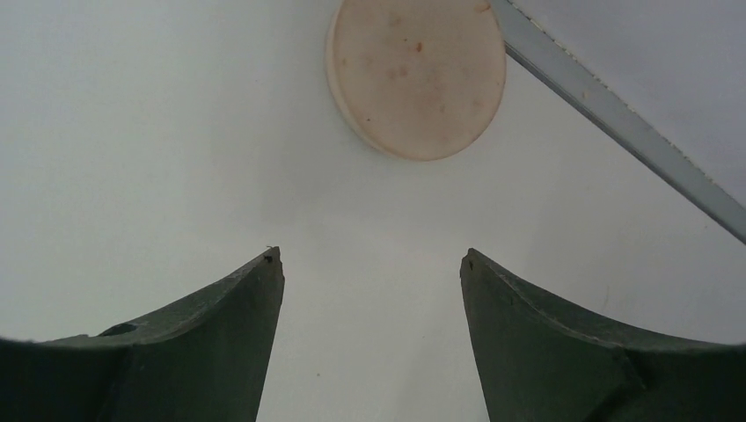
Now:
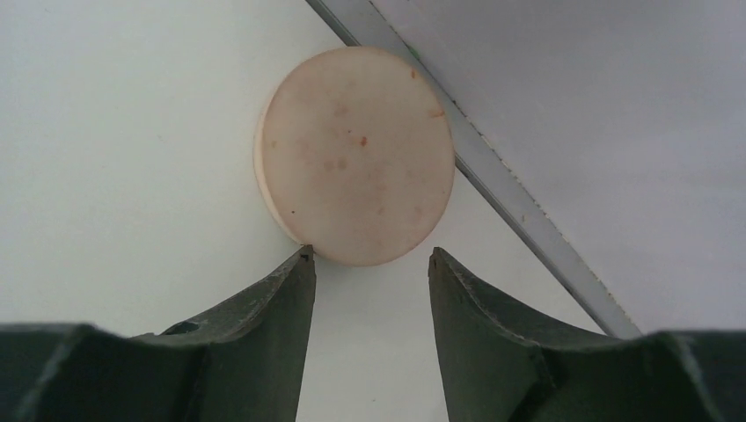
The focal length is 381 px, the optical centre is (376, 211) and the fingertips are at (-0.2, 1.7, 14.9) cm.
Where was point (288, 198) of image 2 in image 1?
[362, 108]
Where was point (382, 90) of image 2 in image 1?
out of view
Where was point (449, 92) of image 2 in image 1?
out of view
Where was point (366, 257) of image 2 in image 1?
[434, 152]
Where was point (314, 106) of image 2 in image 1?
[372, 20]
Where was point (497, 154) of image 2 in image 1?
[549, 35]
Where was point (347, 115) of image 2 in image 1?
[401, 24]
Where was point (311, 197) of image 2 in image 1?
[381, 104]
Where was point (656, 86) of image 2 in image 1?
out of view
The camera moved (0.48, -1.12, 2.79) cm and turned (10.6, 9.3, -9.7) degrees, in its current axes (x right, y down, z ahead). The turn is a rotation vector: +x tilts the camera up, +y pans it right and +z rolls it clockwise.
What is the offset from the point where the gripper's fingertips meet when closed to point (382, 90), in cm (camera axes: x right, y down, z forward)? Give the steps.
Match in image 1: out of view, so can't triangulate
Depth by eye ≈ 15.5 cm
Right of the camera = (x − centre x) × depth / focal length = (382 − 376) × 15.5 / 381 = 0.2 cm
Down from the camera = (y − centre y) × depth / focal length = (90 − 211) × 15.5 / 381 = -4.9 cm
From the fingertips = (right, down, depth) − fingertips = (0.2, -4.9, 15.5) − (-0.2, 1.7, 14.9) = (0.4, -6.6, 0.6) cm
Between the fingers? no
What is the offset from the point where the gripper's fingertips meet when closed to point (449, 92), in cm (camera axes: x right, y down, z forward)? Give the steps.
Match in image 1: out of view, so can't triangulate
Depth by eye ≈ 20.0 cm
Right of the camera = (x − centre x) × depth / focal length = (449 − 376) × 20.0 / 381 = 3.8 cm
Down from the camera = (y − centre y) × depth / focal length = (92 − 211) × 20.0 / 381 = -6.2 cm
From the fingertips = (right, down, depth) − fingertips = (3.8, -6.2, 20.0) − (-0.2, 1.7, 14.9) = (4.0, -7.9, 5.1) cm
Between the fingers? no
